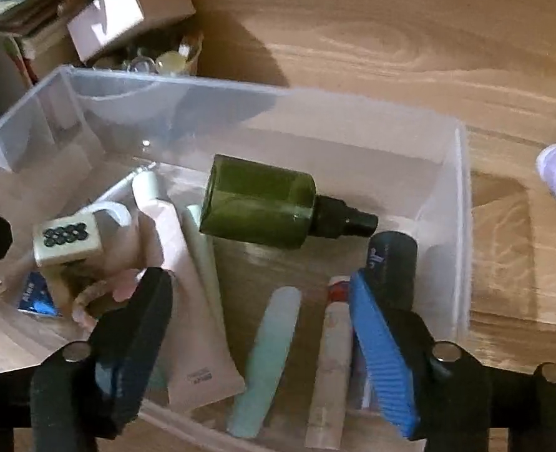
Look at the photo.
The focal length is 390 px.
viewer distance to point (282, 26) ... 10.4 in
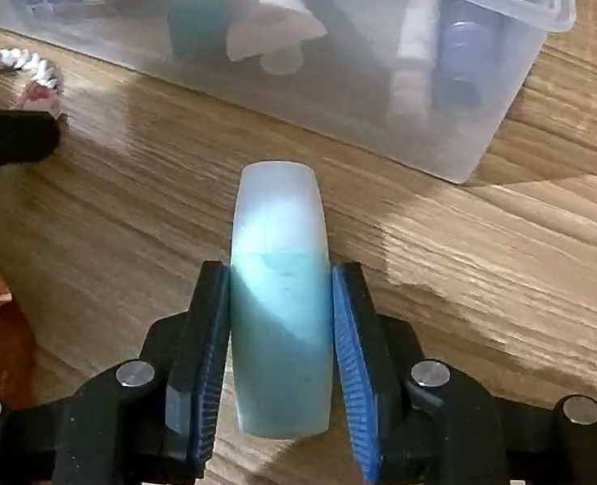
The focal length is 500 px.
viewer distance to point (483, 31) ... 4.1 in
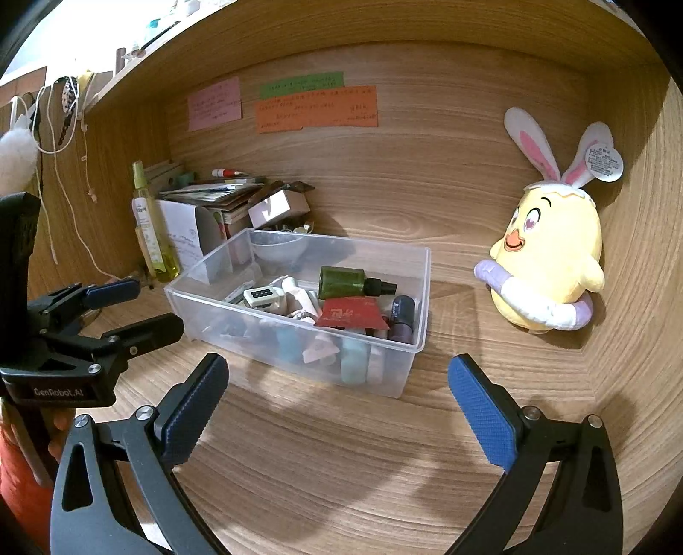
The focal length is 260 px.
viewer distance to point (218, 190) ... 14.0 in
